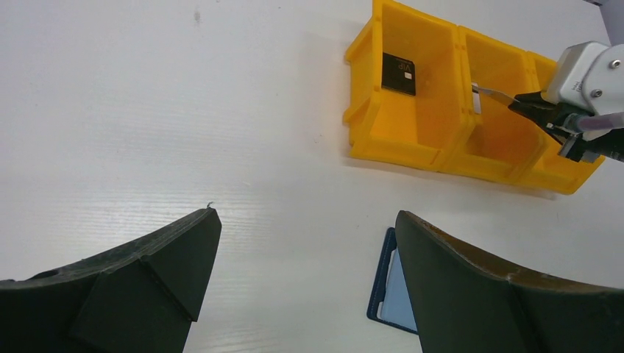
Query: I need the approach-axis distance from the fingertips to the dark navy bifold card holder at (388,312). Report lengths in inches. Answer in a sentence.
Result: Along the tool axis, the dark navy bifold card holder sits beyond the tool tip by 1.0 inches.
Query: right shift needed to reach the dark navy bifold card holder?
Result: yes
